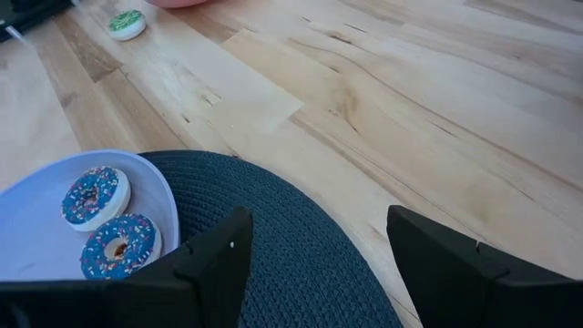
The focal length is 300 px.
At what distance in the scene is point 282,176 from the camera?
0.210 meters

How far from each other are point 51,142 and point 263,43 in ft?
0.781

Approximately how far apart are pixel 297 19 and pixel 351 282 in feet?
0.898

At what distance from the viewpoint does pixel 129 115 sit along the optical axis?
29.2 centimetres

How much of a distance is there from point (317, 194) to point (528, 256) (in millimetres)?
116

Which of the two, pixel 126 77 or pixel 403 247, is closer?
pixel 403 247

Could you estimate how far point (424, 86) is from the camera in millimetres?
227

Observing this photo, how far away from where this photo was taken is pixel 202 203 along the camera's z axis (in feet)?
0.687

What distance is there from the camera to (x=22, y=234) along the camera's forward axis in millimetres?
224

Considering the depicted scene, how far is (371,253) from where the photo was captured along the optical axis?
167mm

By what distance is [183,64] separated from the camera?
32.1 cm

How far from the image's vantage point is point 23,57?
0.429m

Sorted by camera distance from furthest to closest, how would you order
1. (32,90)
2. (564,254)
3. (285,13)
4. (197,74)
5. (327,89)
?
1. (32,90)
2. (285,13)
3. (197,74)
4. (327,89)
5. (564,254)

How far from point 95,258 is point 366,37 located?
0.275 meters

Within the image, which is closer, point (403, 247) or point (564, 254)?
point (403, 247)

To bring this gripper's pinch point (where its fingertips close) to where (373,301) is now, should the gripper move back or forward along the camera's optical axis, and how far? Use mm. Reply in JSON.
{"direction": "forward", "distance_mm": 41}

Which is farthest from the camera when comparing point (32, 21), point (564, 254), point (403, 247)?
point (32, 21)

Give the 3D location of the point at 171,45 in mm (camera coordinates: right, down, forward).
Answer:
(-143, -143, 350)

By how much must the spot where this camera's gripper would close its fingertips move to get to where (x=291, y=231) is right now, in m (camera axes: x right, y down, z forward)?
(-0.011, 0.022, 0.073)

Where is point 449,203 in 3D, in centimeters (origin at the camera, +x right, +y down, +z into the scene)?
(9.2, 2.2, 17.3)

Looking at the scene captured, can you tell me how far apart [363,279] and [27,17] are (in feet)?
2.089

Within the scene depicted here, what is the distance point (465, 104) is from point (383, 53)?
0.279 feet

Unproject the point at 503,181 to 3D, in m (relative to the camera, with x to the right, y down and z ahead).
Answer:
(0.124, 0.010, 0.172)

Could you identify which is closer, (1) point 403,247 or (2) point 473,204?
(1) point 403,247

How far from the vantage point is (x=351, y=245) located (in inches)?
6.66

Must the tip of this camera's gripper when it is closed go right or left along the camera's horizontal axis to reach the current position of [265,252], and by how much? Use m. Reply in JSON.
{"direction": "left", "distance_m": 0.027}

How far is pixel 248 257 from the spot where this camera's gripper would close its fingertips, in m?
0.030
